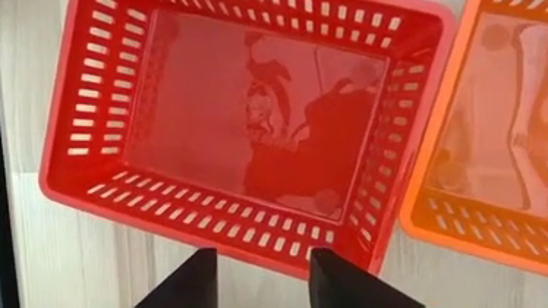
<question>please estimate depth for the red basket at (243, 118)</question>
<answer>252 millimeters</answer>
<question>Relative to the camera, is the surface at (377, 185) farther off than the surface at (2, 277)? (yes/no)</question>
<answer>No</answer>
<question>So how far away from us is the surface at (353, 106) in this picture?</question>
<answer>243 millimeters</answer>
<question>From the camera, how far is the surface at (264, 44)?</question>
<answer>248 millimeters</answer>
<question>Based on this photo, what's the distance between the red basket at (243, 118) and the surface at (299, 62)?</question>
<answer>40 millimeters</answer>
<question>What's the length of the vector from the surface at (377, 185) to the surface at (353, 106)?</question>
<answer>49 millimeters</answer>
<question>What's the depth to the surface at (299, 62)?</question>
<answer>246 millimeters</answer>
